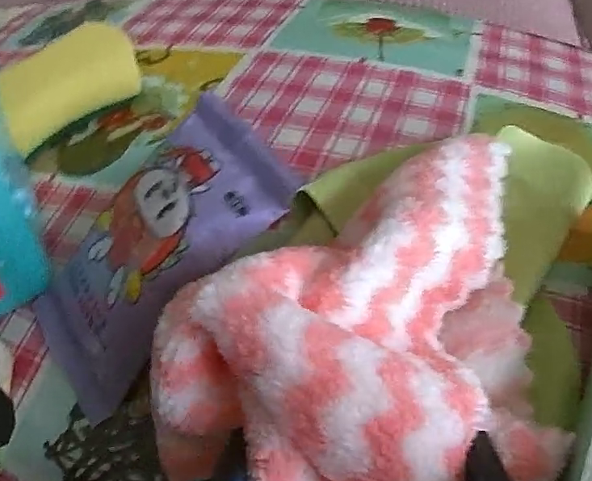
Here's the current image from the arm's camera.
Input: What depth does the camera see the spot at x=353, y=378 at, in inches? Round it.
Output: 4 inches
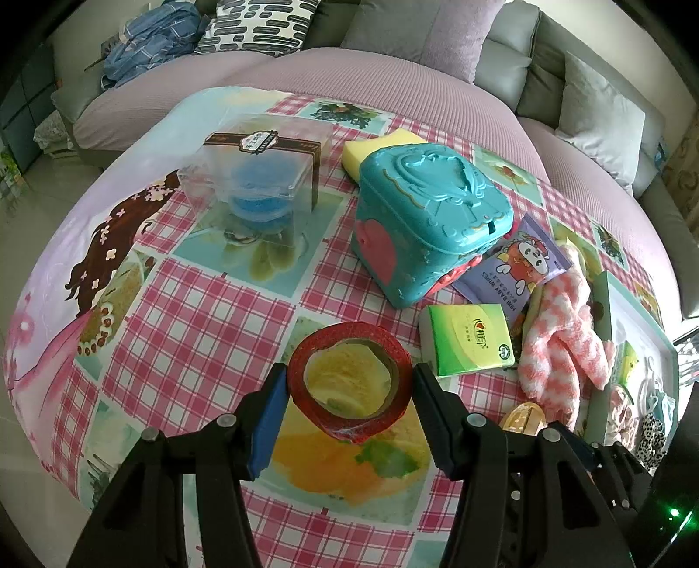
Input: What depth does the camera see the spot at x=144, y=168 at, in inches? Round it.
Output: 9 inches
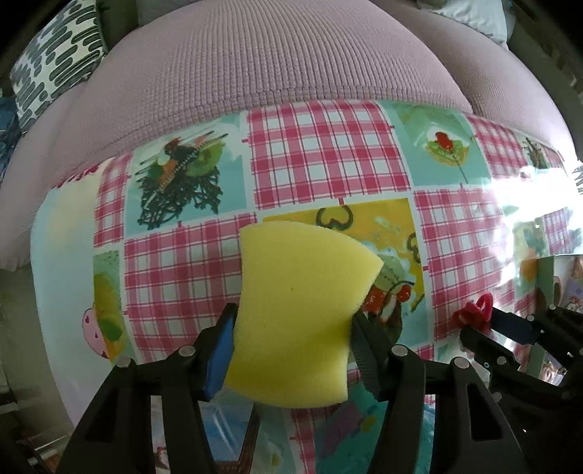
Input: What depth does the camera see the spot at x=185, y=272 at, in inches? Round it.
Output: 6 inches
